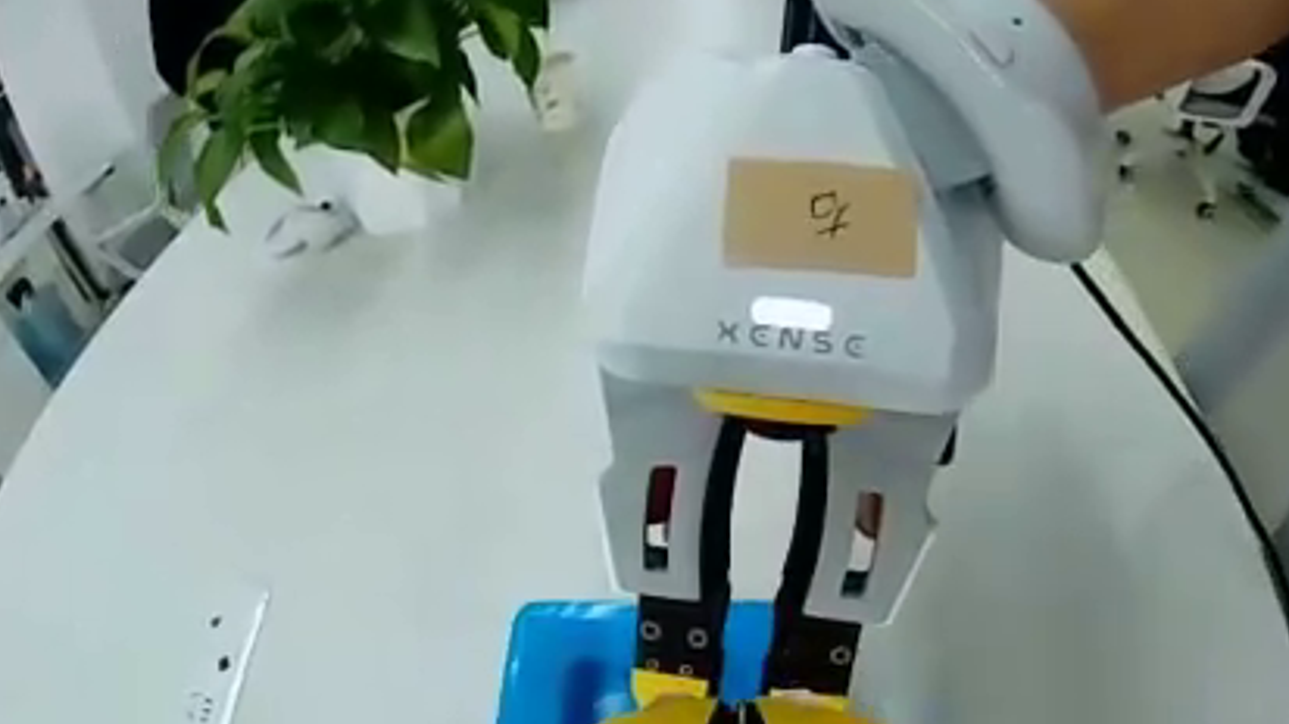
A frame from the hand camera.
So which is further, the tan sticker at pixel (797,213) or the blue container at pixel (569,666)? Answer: the blue container
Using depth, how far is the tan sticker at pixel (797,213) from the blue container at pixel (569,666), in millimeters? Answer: about 249 millimeters
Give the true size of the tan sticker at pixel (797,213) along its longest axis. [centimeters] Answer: about 2.6 centimeters
